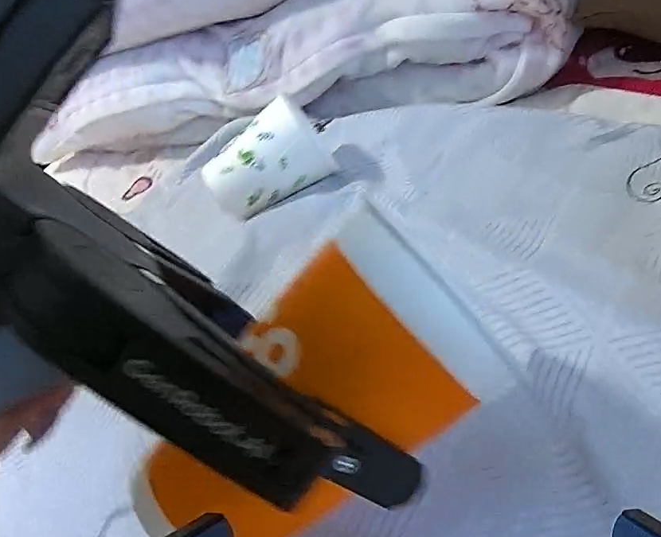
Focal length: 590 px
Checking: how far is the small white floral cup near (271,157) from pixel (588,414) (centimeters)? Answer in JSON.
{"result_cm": 26.7}

